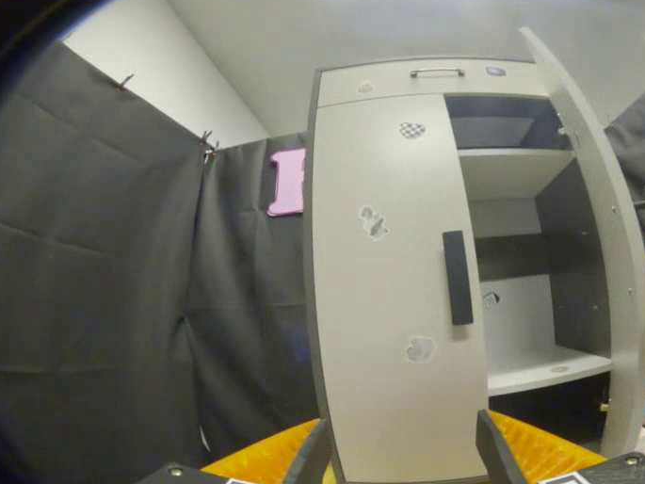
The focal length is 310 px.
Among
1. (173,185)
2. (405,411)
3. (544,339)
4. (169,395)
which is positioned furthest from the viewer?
(173,185)

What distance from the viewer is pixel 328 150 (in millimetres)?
573

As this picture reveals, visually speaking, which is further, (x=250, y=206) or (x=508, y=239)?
(x=250, y=206)

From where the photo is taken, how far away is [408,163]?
510mm

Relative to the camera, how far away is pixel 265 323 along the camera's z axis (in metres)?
1.099

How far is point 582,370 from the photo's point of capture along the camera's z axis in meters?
0.312

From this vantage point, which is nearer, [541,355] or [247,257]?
[541,355]

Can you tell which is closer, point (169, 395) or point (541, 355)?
point (541, 355)

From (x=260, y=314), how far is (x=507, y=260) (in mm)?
881

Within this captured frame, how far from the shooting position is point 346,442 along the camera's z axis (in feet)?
1.369

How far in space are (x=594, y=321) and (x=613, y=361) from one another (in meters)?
0.128

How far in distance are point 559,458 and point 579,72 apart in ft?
8.610

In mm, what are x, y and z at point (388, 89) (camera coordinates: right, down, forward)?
(121, -387, 583)

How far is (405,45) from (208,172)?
1.831 m

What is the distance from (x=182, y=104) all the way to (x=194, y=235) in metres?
1.146

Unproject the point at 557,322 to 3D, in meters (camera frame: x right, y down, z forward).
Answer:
(0.566, 0.218, 0.545)

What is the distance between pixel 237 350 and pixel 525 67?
1389mm

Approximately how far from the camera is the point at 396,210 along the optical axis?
19.36 inches

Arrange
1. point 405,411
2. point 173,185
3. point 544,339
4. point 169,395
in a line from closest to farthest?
point 405,411 < point 544,339 < point 169,395 < point 173,185

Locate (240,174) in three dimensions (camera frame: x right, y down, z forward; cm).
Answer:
(-38.3, -34.6, 131.4)

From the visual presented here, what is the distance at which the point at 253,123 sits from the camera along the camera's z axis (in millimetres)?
2704

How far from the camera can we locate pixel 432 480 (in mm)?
349

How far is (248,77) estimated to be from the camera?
7.510ft
